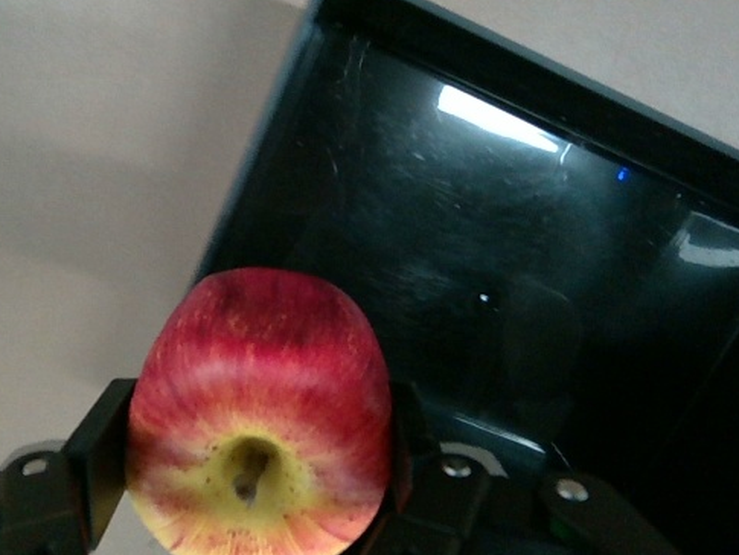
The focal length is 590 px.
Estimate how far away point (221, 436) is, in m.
0.131
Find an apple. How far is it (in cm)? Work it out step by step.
Position in the image: (261, 409)
Edge pixels: (130, 415), (390, 415)
Size in the image = 390 - 130 = 260 px
Real size ~ 6.1 cm
Distance = focal length * real size / size in the image = 590 * 6.1 / 260 = 13.8 cm
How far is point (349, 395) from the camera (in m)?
0.133
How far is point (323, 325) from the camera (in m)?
0.145
